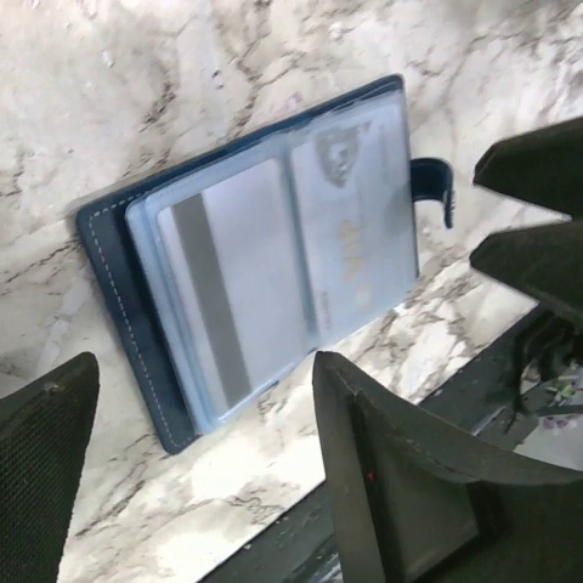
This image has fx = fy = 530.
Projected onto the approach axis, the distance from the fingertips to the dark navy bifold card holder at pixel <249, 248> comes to 5 centimetres.
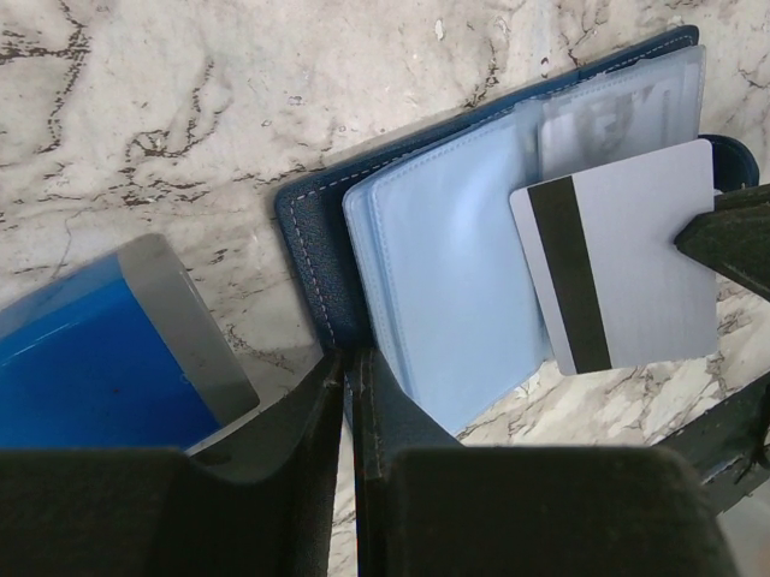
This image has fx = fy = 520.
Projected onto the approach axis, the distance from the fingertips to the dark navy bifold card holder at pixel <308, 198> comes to 2 centimetres.
